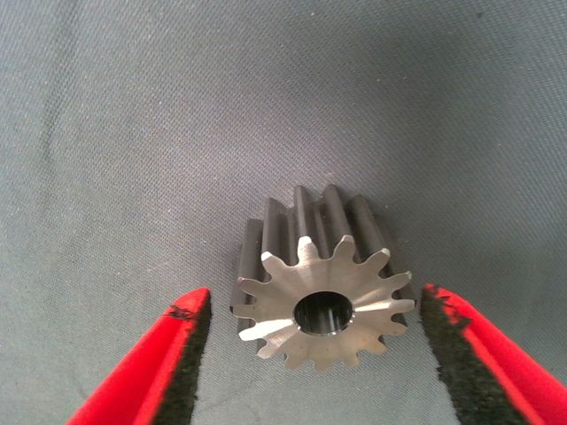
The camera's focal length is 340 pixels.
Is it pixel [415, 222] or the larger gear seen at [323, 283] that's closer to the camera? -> The larger gear seen at [323, 283] is closer to the camera.
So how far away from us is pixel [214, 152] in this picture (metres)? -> Depth: 0.096 m.
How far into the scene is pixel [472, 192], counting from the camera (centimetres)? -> That's 10.6 cm.
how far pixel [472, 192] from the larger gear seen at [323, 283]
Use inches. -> 2.4 in or so.
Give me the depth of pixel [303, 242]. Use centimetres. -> Roughly 7.8 cm.
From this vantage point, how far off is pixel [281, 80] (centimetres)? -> Depth: 8.8 cm.
